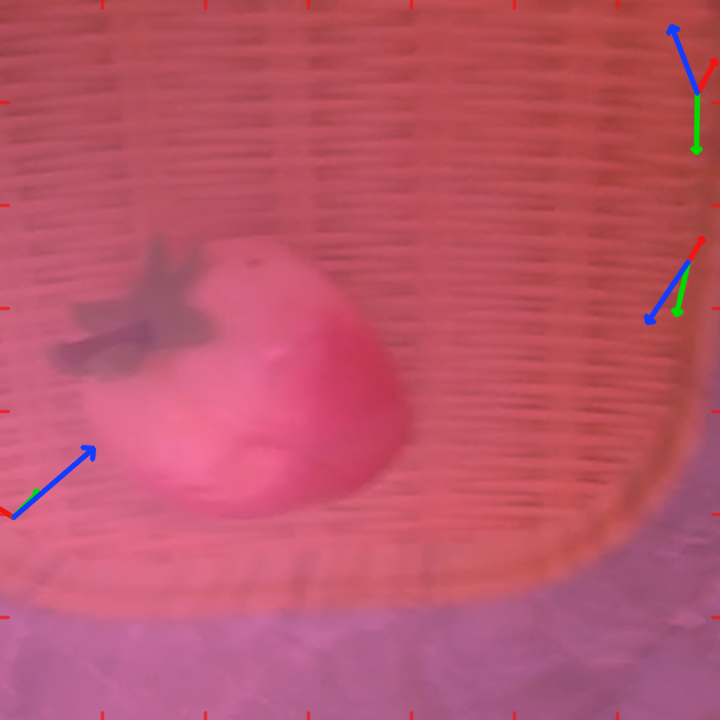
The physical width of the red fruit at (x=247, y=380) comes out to 58 millimetres.
